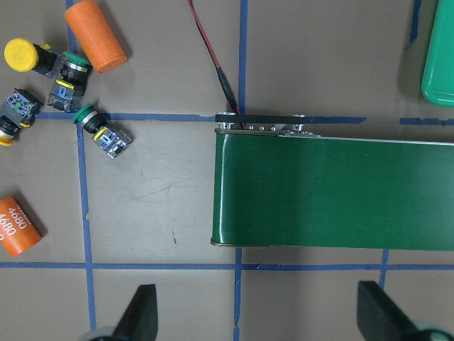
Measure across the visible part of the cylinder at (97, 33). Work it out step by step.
Actual size ≈ 4.5 cm
Endpoints: (80, 44), (110, 27)
Size in pixels = √((110 - 80)² + (44 - 27)²) = 34 px
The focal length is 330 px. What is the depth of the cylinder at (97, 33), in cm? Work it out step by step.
Distance from the camera = focal length · actual size / size in pixels = 330 · 4.5 / 34 = 43.7 cm
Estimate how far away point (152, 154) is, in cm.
49.8
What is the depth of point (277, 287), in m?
0.55
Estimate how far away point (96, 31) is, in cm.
42.6
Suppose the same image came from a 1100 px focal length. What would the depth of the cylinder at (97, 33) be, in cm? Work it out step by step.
Distance from the camera = focal length · actual size / size in pixels = 1100 · 4.5 / 34 = 145.6 cm
